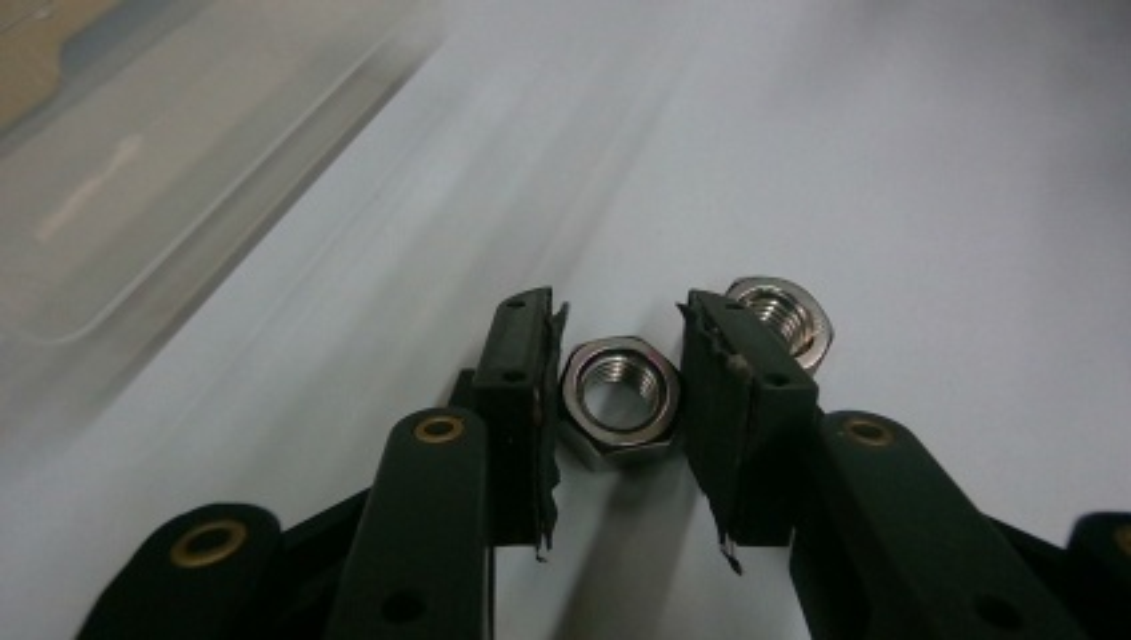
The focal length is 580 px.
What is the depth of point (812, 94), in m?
0.156
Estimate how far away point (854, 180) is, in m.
0.141
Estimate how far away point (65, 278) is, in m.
0.117
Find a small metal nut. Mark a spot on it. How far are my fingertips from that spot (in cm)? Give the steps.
Where the fingertips would meet: pixel (615, 358), depth ≈ 11.4 cm
Small metal nut: pixel (614, 361), depth ≈ 9.5 cm
Forward = object depth - fingertip depth = 9.5 - 11.4 = -1.9 cm
Right of the fingertips ≈ -0.2 cm
Down from the fingertips ≈ -0.1 cm
Total distance = √(forward² + right² + down²) = √((-1.9)² + (-0.2)² + (-0.1)²) = 1.9 cm
